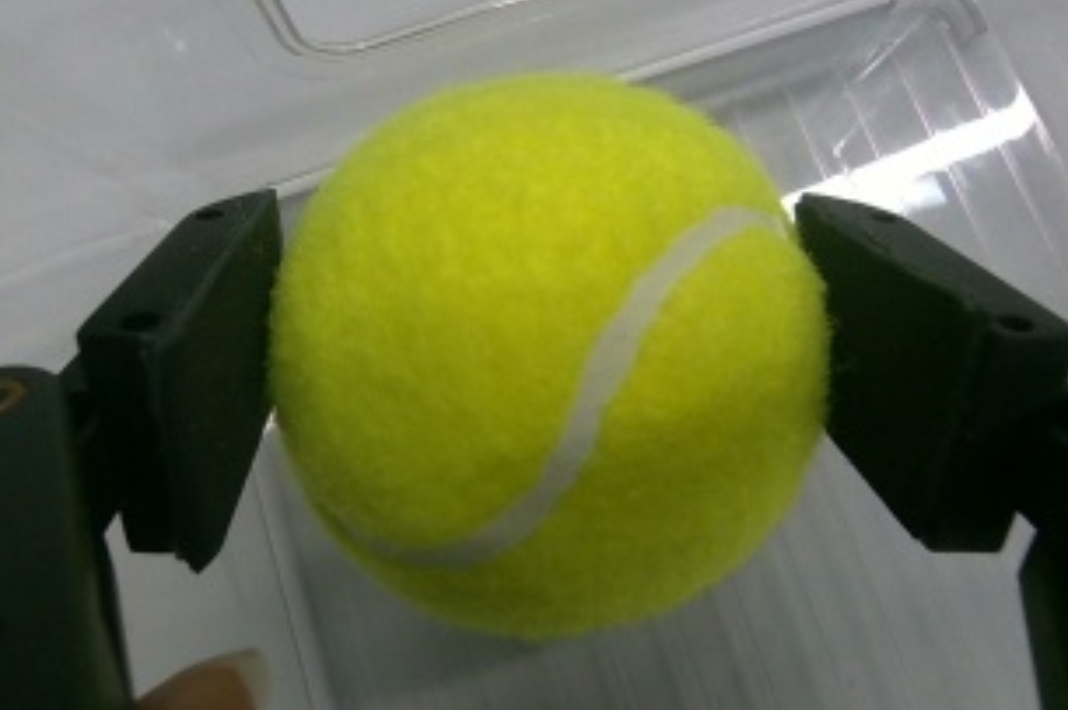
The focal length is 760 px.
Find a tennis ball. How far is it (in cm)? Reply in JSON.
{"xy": [551, 320], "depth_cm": 7.7}
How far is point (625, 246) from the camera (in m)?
0.078
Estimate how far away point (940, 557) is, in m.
0.117
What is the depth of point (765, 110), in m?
0.135
